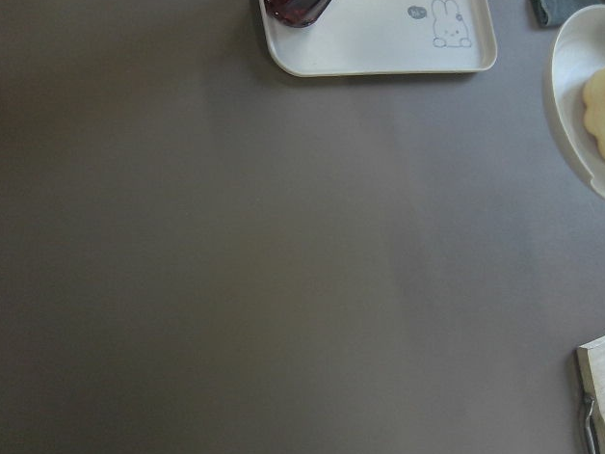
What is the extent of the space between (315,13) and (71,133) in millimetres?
265

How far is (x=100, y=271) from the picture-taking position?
1.249 feet

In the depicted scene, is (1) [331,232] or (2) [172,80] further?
(1) [331,232]

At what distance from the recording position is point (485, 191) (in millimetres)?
550

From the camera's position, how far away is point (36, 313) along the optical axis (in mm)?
360

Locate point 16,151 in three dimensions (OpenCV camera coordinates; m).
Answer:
(-0.235, -0.062, 0.367)

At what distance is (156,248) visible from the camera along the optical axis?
0.40 metres

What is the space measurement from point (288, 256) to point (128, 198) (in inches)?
6.22

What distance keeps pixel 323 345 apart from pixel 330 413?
67 millimetres

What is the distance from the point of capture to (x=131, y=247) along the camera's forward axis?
0.39 m

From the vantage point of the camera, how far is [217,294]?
415 mm

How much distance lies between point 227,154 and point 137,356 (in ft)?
0.66

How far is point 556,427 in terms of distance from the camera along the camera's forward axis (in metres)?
0.55

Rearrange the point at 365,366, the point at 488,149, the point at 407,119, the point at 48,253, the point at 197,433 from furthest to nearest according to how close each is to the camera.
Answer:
the point at 488,149 > the point at 407,119 > the point at 365,366 > the point at 197,433 > the point at 48,253

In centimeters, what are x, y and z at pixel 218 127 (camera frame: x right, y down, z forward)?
(-8.1, -9.6, 43.2)

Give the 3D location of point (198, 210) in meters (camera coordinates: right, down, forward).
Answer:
(-0.096, -0.015, 0.417)

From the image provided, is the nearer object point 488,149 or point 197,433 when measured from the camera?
point 197,433

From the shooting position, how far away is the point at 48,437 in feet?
1.16

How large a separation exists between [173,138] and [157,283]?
134 mm

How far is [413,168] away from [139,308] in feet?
1.07

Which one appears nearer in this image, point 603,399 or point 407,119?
point 407,119

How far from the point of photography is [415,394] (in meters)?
0.48

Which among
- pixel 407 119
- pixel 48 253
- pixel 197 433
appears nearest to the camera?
pixel 48 253
